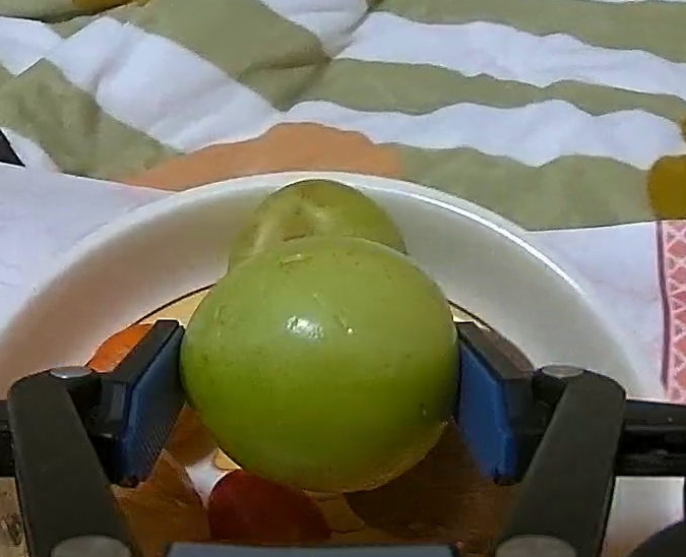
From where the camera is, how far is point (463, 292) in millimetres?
230

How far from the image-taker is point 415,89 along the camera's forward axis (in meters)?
0.562

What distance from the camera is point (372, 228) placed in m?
0.200

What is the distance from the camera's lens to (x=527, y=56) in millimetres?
581

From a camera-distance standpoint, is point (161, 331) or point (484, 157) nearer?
point (161, 331)

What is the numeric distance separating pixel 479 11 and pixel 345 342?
571mm

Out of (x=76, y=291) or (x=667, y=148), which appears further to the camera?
(x=667, y=148)

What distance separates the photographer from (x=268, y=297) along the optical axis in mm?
123

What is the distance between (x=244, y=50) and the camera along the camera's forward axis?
0.553 m

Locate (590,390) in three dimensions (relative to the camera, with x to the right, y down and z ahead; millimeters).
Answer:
(32, 15, 96)

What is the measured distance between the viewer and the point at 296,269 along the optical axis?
0.125 meters

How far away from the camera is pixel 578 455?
0.080 metres

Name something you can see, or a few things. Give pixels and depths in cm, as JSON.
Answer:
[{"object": "cream plate", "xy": [57, 290], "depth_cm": 21.9}, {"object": "green apple", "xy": [318, 361], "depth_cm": 11.8}]

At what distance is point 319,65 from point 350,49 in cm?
3.5

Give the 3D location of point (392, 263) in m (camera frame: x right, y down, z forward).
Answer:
(0.008, -0.002, 0.129)

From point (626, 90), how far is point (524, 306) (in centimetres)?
37.2

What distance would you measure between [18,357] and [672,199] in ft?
1.144

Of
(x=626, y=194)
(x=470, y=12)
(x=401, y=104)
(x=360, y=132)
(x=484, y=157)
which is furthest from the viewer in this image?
(x=470, y=12)
